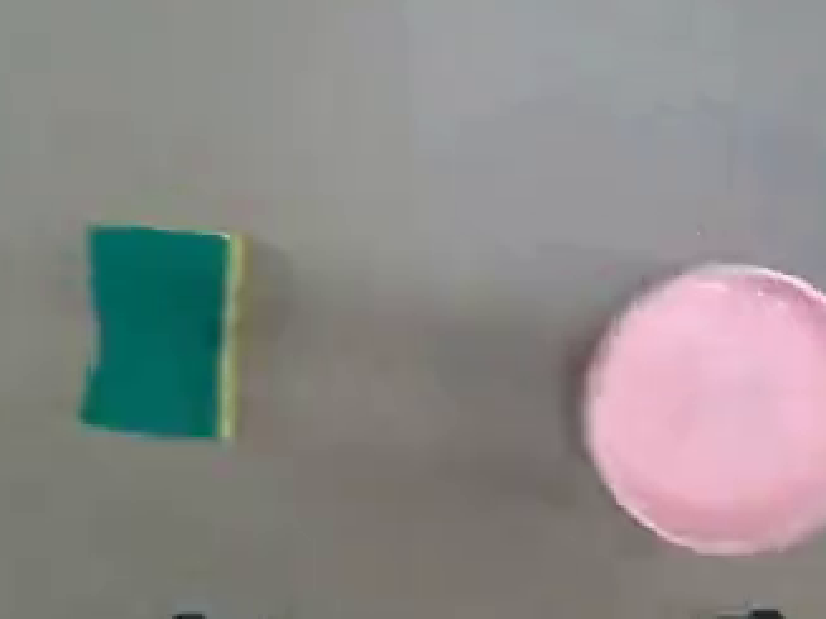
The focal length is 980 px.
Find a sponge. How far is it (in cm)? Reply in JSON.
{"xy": [167, 289], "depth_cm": 46.7}
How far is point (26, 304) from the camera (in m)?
0.492
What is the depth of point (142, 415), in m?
0.477
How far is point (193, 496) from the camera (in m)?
0.508
